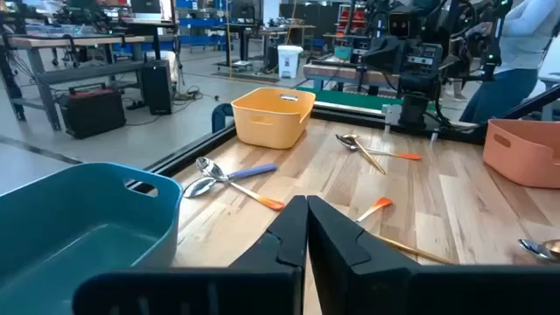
### Give me the fingertip distance to the lavender handle. I need it in cm.
about 35.7 cm

